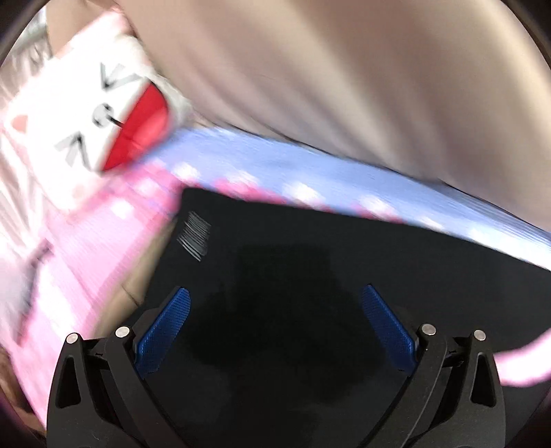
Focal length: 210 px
Is the black pants at [310, 248] in excess of 0.088 m from the lens? Reply YES or NO. Answer: YES
Along the viewing direction, how far away is point [285, 242]? Answer: That's 0.206 m.
Quick one: depth of point [223, 311]? Answer: Close to 0.173 m.
What distance separates point [203, 125] from the camera? Answer: Estimated at 0.383 m.
distance camera point [317, 287] Answer: Looks like 0.183 m.
